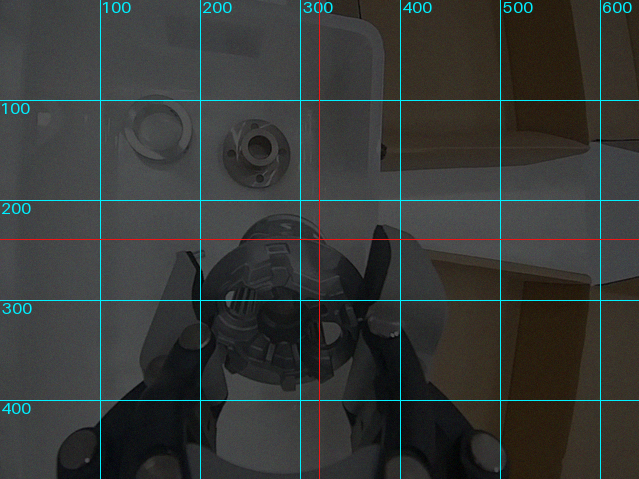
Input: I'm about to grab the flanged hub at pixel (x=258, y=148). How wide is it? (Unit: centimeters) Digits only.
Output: 5.7
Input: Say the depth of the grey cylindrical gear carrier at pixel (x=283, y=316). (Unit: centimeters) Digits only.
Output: 11.6
